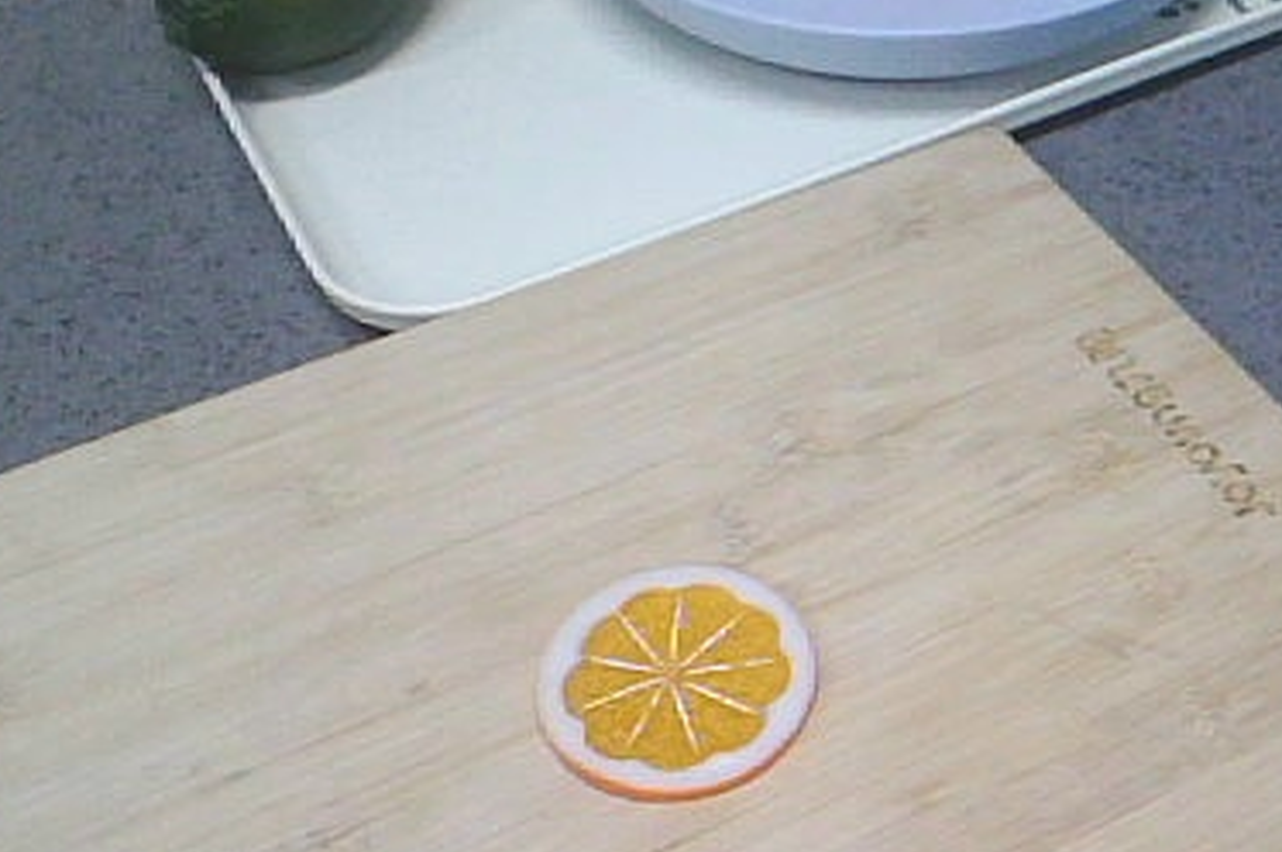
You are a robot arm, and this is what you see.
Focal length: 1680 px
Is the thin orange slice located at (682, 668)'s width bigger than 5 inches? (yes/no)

No.

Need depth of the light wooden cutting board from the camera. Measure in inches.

About 13.5 inches.

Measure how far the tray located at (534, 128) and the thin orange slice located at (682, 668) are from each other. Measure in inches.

About 8.6 inches.

